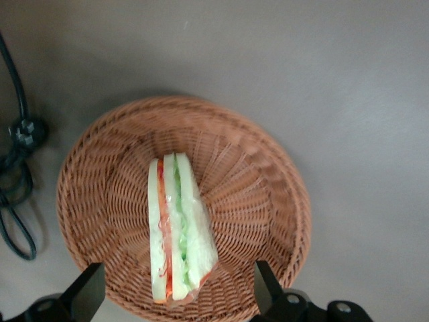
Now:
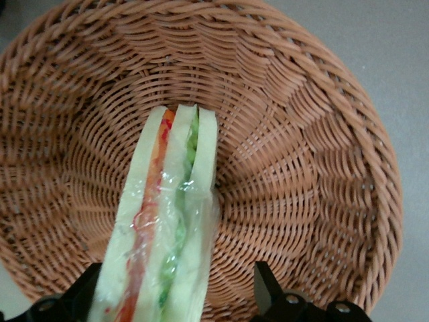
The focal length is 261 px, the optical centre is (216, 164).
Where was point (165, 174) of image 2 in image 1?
[167, 196]
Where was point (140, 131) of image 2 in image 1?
[147, 176]
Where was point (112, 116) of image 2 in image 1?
[129, 173]
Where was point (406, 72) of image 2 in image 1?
[283, 95]
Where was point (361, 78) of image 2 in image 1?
[261, 106]
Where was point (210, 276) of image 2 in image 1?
[220, 252]
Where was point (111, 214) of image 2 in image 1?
[146, 233]
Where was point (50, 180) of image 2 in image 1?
[102, 224]
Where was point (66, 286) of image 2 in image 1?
[132, 288]
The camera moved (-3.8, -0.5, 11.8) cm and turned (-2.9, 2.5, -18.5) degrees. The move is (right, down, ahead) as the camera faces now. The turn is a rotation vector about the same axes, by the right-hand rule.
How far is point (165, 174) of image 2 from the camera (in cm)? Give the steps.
Match in image 1: (167, 196)
Lens distortion: small
Corrected for the turn = (167, 196) rotated by (2.9, -2.5, 18.5) degrees = (150, 164)
Disparity in x = 150 - 165 = -15 px
Pixels from centre = 150 - 216 = -66 px
Depth = (focal length × move right - pixels from centre × move ahead) / disparity = (261 × (-3.8) - (-66) × 11.8) / (-15) = (-991.8 - (-778.8)) / (-15) = -213 / (-15) = 14.2 cm
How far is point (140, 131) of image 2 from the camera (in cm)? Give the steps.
Match in image 1: (147, 176)
Lens distortion: small
Corrected for the turn = (147, 176) rotated by (2.9, -2.5, 18.5) degrees = (137, 138)
Disparity in y = 138 - 131 = 7 px, too small to triangulate
Depth by eye ≈ 19.8 cm
